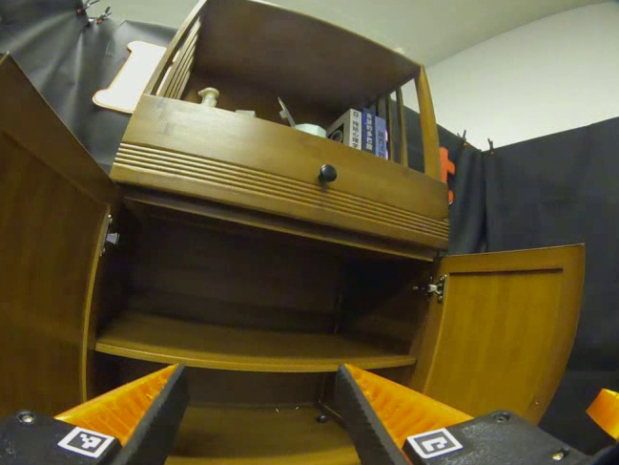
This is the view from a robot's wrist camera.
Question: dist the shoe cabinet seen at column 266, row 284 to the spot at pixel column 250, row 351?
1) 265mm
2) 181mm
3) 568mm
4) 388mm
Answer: 1

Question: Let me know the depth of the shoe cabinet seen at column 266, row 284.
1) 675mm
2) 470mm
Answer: 1

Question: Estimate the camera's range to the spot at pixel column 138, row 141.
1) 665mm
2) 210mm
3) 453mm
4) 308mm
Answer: 4

